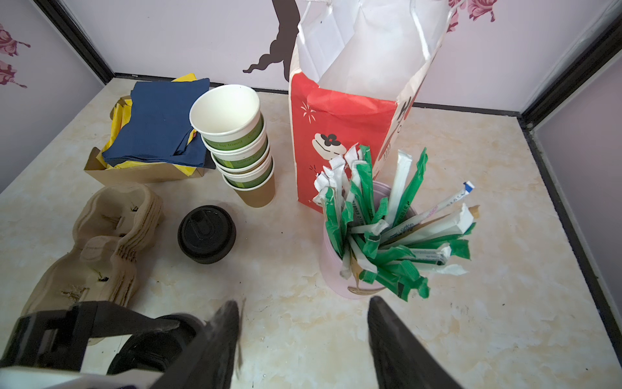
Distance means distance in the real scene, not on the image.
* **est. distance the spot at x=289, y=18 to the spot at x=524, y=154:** 57.9 centimeters.
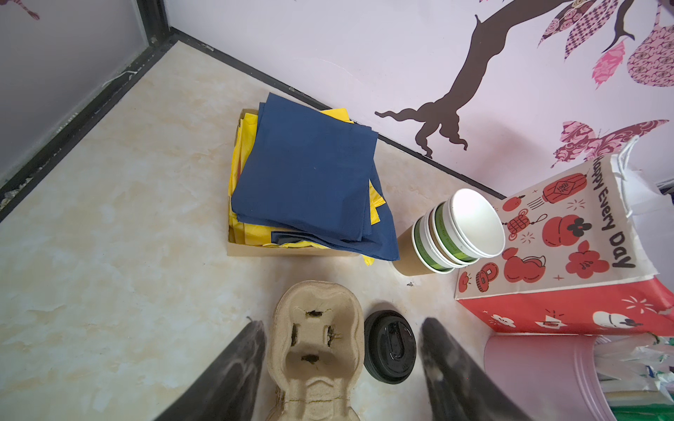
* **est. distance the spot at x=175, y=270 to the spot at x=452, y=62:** 55.7 centimeters.
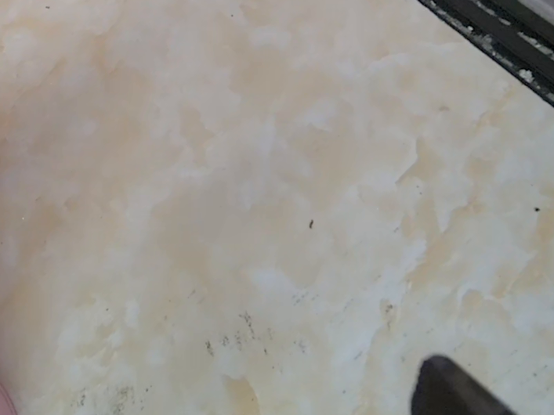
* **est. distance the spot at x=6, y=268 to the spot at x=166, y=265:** 9.6 centimeters.
